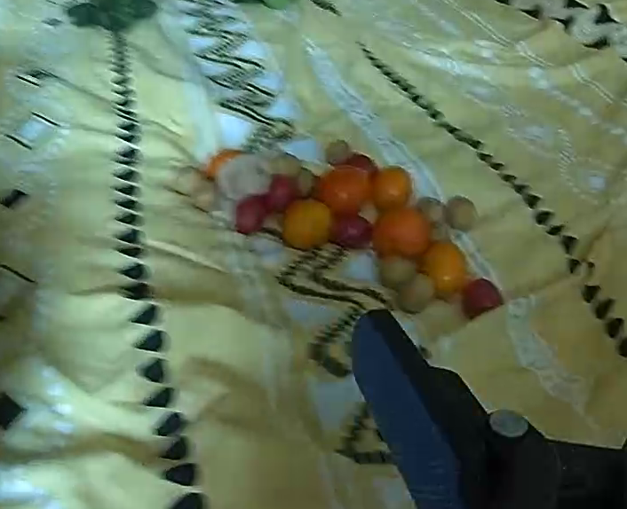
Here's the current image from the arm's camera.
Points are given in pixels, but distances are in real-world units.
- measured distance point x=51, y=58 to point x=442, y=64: 19 inches
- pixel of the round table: can't see any round table
